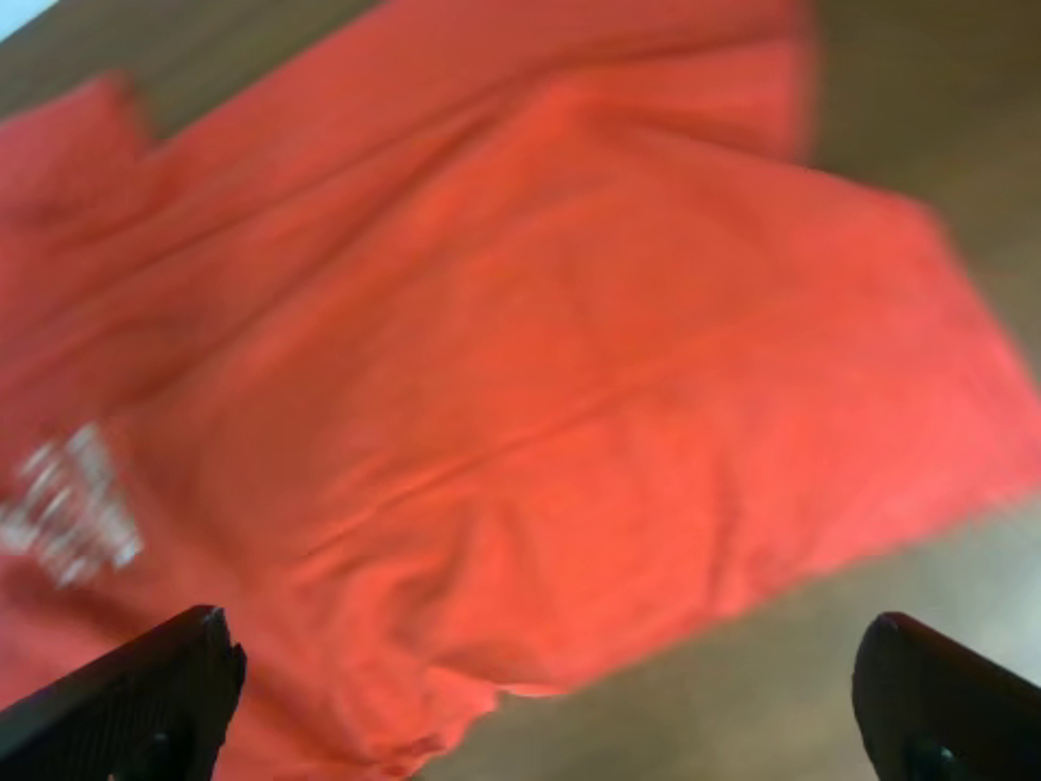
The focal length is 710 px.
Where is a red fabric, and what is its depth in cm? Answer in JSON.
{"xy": [530, 369], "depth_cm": 40.3}
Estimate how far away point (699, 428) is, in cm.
37.7
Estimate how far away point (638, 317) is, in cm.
39.2
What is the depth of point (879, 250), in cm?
36.6
